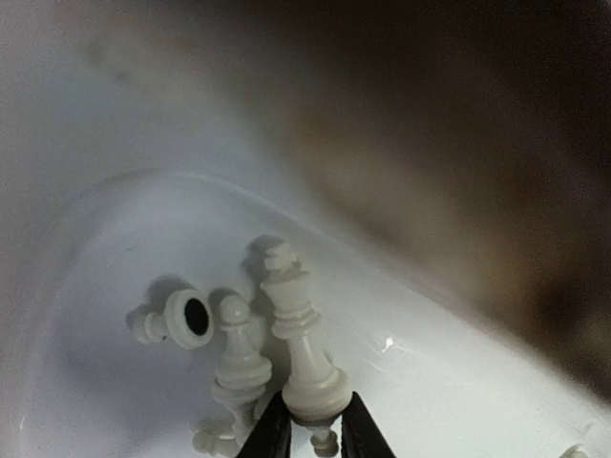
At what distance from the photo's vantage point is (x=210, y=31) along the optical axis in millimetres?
75

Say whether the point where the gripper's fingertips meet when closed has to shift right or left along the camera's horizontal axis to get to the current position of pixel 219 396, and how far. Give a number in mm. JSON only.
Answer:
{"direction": "left", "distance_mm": 27}

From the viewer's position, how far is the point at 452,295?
9.4 cm

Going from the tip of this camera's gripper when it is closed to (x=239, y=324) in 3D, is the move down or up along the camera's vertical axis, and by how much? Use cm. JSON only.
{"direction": "up", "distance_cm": 3.1}

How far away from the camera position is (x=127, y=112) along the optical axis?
0.254 feet

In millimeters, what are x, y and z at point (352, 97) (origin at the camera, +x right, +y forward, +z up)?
(10, 80, 38)

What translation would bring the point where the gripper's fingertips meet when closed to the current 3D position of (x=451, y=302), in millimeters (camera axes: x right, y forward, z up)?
(42, 0, 33)

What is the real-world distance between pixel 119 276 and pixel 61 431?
92 mm

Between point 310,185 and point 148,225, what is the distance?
4.5 centimetres

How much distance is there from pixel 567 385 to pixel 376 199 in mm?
126

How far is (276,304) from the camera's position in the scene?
3.10 inches

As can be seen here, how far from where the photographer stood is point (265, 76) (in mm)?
79

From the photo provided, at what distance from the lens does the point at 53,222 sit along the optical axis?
0.08m

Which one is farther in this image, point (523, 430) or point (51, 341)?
point (523, 430)

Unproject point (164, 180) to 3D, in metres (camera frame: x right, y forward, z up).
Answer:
(-0.039, 0.076, 0.015)

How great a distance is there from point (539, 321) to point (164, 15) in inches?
6.46

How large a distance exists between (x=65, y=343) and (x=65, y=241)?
0.04 m

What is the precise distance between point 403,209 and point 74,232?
9.4 centimetres

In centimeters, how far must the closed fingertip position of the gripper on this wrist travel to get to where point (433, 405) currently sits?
4.1

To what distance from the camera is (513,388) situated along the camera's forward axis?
0.10 m

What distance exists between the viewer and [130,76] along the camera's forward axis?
75 mm

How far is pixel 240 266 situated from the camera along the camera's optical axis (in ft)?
0.26

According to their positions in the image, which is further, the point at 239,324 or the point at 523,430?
the point at 523,430

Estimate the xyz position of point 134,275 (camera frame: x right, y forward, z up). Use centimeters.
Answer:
(-5.1, 8.1, -1.0)

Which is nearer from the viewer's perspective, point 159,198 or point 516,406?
point 159,198
